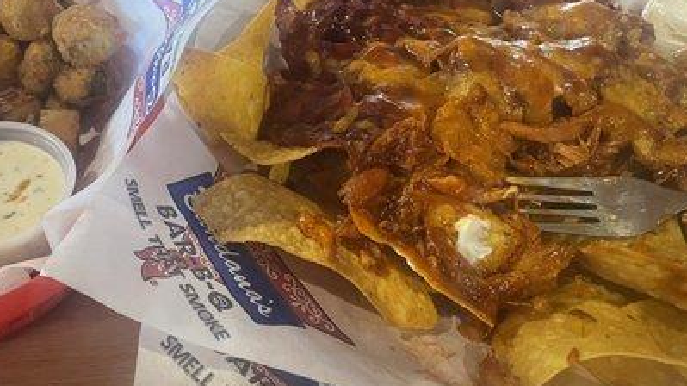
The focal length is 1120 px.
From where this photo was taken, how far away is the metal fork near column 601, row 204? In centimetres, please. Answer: About 37.2 cm.
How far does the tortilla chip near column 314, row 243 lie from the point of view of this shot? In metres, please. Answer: About 0.357 m.
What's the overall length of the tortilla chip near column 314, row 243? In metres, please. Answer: About 0.083 m.
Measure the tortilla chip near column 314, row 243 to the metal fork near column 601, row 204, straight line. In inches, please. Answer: About 3.9 in.
